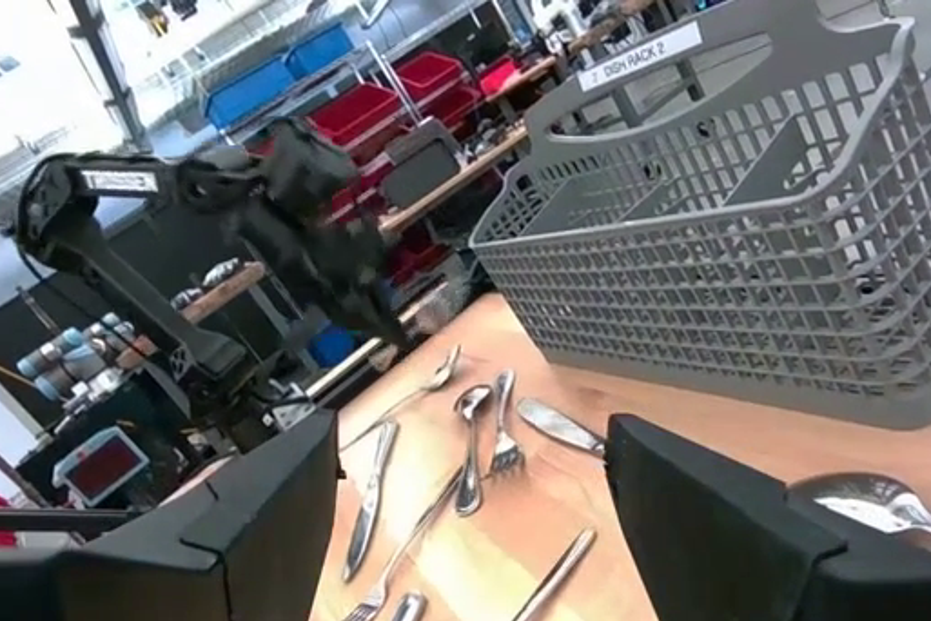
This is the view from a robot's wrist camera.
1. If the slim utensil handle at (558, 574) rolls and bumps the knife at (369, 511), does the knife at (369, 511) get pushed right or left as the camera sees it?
left
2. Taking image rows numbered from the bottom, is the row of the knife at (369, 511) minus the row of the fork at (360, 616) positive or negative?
positive
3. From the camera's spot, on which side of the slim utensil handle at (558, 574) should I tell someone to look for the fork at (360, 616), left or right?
left
